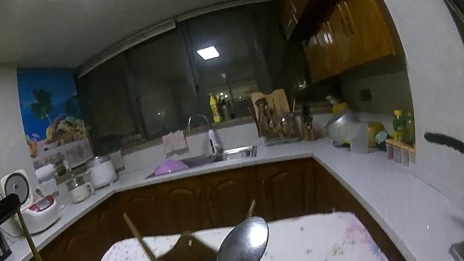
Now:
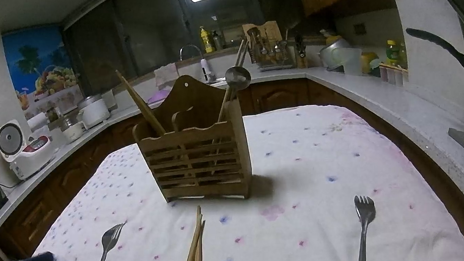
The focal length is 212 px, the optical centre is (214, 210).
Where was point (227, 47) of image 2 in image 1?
[235, 117]
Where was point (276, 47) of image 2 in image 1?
[283, 119]
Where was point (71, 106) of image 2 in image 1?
[80, 161]
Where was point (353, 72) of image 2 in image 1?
[359, 150]
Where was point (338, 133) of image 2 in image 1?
[340, 258]
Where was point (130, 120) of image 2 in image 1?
[137, 190]
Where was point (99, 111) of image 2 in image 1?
[107, 173]
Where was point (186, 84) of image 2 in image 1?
[190, 244]
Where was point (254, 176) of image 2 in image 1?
out of view
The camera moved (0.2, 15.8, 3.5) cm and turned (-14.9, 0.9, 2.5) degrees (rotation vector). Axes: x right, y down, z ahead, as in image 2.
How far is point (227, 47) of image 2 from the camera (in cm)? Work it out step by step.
Same point in image 1: (235, 117)
Lens distortion: too large to triangulate
Depth ≈ 142.4 cm
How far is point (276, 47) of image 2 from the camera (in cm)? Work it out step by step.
Same point in image 1: (283, 119)
Lens distortion: too large to triangulate
Depth ≈ 116.0 cm
